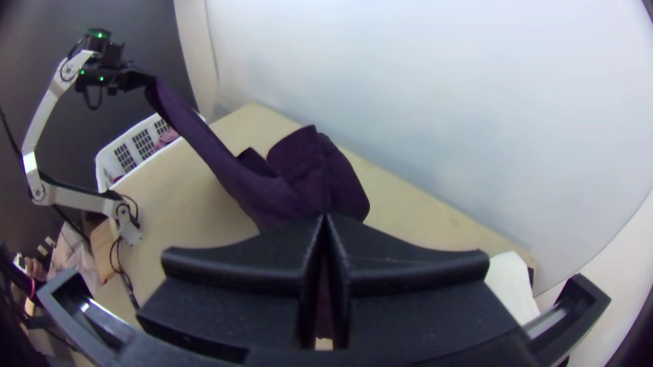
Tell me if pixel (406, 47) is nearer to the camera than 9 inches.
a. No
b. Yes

a

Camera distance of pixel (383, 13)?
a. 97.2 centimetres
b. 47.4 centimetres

b

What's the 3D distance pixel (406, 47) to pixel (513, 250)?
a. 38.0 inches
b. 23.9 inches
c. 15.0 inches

b

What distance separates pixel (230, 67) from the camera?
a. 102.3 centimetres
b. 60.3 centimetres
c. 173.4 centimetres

a

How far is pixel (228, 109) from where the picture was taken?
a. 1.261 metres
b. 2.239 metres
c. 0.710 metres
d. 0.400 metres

a

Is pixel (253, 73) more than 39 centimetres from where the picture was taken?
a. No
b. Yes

b

